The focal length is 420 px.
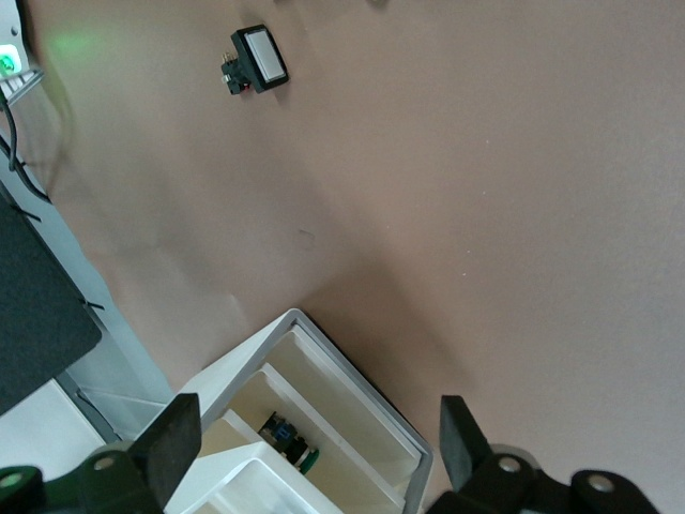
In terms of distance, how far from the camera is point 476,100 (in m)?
0.312

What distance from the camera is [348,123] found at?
1.218 feet

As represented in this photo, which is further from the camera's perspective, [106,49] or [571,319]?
[106,49]

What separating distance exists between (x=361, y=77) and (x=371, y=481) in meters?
0.443

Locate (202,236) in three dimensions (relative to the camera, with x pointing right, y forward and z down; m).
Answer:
(-0.190, 0.551, -0.034)

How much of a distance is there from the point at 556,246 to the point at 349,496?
40.4 cm

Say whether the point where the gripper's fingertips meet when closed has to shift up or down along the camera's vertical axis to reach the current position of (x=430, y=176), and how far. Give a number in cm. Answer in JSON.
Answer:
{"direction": "up", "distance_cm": 13.6}

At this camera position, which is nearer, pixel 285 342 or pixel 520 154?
pixel 520 154

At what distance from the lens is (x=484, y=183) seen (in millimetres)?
342

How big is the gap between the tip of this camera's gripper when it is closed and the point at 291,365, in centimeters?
39.3

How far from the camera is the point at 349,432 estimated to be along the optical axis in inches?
22.71

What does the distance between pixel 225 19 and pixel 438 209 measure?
0.258m

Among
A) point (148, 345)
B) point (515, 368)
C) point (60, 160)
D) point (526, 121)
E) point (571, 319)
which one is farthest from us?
point (148, 345)

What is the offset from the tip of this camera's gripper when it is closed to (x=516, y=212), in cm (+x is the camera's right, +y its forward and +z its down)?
(15.1, 17.8, -10.3)

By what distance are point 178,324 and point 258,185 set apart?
366mm

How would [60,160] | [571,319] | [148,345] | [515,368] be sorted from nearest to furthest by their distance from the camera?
[571,319], [515,368], [60,160], [148,345]

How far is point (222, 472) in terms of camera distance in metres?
0.274

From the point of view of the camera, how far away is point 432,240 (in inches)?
15.48

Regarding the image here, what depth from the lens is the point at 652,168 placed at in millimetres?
283

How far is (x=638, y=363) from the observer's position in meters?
0.360

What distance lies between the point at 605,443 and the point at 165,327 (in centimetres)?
66.4

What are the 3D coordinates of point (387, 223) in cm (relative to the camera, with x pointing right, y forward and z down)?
(4.1, 40.6, -3.7)

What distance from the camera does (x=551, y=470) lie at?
477 millimetres

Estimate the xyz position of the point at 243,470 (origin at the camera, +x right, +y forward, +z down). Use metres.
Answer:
(-0.070, 0.282, 0.143)

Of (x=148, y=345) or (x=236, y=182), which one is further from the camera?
(x=148, y=345)

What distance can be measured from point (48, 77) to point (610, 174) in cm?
64.0

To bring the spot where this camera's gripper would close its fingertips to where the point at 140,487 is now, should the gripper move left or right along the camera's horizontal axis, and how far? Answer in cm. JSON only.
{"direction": "left", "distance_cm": 3.5}
